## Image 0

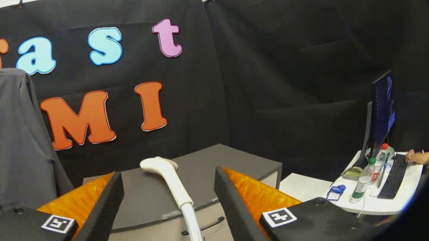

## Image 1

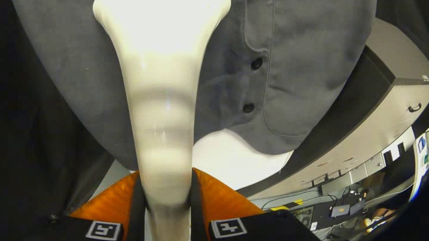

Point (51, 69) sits 177 mm from the camera.
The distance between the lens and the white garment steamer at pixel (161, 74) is 111 mm.
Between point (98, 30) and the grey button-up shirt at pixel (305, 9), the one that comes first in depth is point (98, 30).
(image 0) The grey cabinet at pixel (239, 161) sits 642 mm from the camera.
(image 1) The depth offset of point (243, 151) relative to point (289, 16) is 158 mm.
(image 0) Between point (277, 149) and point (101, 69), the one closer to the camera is point (101, 69).
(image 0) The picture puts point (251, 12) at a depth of 1141 mm.
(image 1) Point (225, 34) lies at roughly 200 mm from the camera.
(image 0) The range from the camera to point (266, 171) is 531 mm.
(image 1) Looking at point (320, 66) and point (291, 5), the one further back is point (320, 66).
